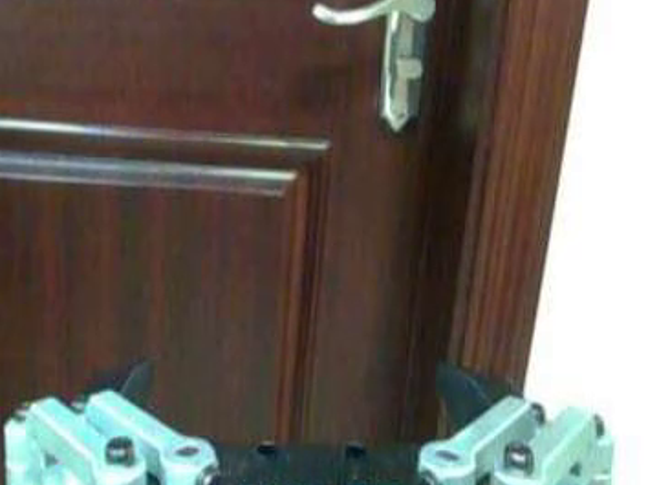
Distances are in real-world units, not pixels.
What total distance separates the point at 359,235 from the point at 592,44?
0.882ft

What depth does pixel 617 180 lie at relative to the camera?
594 millimetres

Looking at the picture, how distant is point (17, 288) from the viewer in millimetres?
626

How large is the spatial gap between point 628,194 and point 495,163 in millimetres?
147

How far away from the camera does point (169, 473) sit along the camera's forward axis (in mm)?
130

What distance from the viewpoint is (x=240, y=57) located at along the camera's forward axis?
1.963 ft

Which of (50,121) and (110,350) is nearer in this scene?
(50,121)

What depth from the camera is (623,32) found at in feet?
1.818

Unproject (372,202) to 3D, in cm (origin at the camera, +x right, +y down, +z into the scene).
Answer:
(5.1, -3.5, 66.6)

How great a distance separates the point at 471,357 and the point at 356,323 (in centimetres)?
15.2

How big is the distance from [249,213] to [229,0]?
6.75 inches

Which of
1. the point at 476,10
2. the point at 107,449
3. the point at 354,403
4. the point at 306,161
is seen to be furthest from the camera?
the point at 354,403

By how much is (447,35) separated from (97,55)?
0.356m

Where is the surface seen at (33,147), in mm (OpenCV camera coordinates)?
(-302, -74, 588)

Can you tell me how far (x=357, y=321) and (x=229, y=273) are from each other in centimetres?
15.6

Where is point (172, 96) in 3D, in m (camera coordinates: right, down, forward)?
(-0.157, -0.114, 0.597)

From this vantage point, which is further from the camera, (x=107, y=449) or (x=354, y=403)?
(x=354, y=403)

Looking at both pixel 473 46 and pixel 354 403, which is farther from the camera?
pixel 354 403

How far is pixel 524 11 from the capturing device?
20.44 inches

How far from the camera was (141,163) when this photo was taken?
0.611 m

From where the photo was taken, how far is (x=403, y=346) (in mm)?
709

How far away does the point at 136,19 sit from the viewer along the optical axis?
1.872ft

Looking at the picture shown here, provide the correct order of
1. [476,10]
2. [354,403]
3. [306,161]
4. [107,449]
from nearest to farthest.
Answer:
[107,449], [476,10], [306,161], [354,403]
